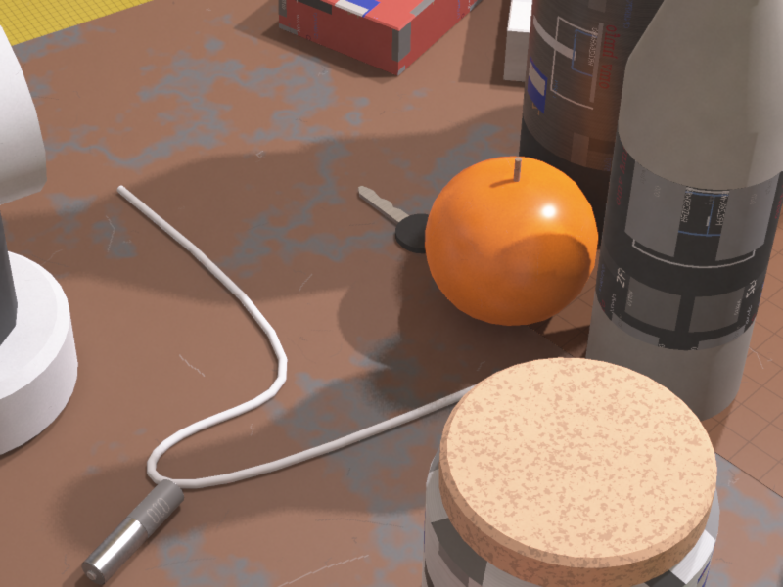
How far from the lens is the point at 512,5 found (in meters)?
0.783

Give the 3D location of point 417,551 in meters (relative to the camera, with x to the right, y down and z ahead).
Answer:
(0.009, 0.090, 0.589)

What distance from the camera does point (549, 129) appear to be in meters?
0.681

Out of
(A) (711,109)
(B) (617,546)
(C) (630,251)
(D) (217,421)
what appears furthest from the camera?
(D) (217,421)

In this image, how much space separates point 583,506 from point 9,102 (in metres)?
0.223

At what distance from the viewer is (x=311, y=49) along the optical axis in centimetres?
80.4

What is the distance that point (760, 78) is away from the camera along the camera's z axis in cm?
53.3

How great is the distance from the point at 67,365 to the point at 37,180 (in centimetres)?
9.0

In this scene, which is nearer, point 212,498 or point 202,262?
point 212,498

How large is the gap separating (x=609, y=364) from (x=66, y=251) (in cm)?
27.5

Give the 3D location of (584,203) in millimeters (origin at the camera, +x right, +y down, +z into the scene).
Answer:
(74, -34, 647)

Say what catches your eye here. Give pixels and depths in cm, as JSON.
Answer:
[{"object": "jar", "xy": [571, 483], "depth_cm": 47.9}]

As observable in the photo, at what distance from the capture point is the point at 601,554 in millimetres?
461

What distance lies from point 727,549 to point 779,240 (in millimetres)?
169

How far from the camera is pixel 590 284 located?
68.9 cm

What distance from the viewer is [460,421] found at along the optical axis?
49.6 centimetres

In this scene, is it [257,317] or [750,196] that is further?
[257,317]

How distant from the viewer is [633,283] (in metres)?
0.595
